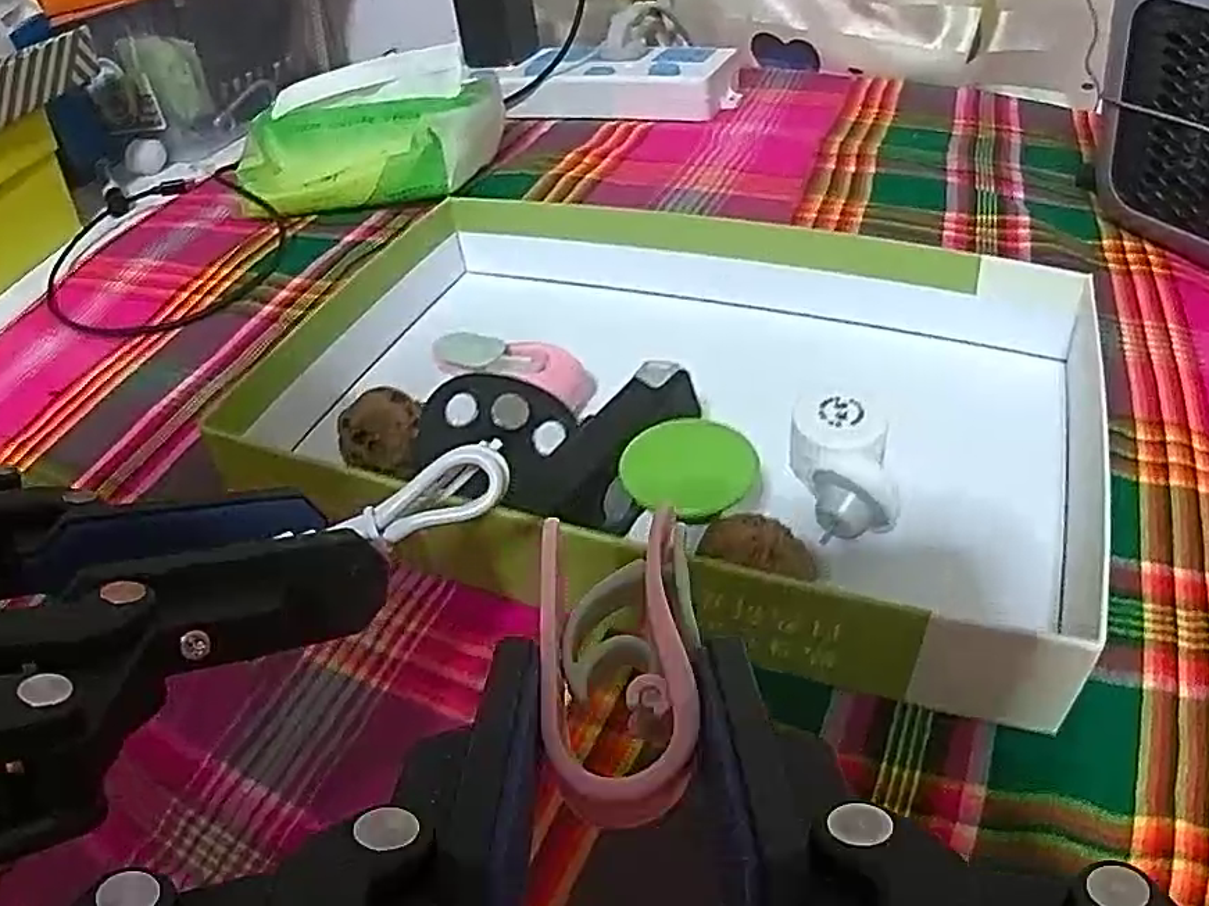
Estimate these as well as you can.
If the photo is revealed on screen with an upward wipe, which of the green disc or the pink hair clip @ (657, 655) shows up first?
a. the green disc
b. the pink hair clip
b.
If a depth image from this camera shows near things brighter, would the green disc appear darker than the pink hair clip?
a. yes
b. no
a.
Using the usual image convention with the origin at the top-left corner, which has a greater row index: the pink hair clip or the green disc?
a. the pink hair clip
b. the green disc
a.
Does the pink hair clip fail to be nearer the lens than the green disc?
a. yes
b. no
b.
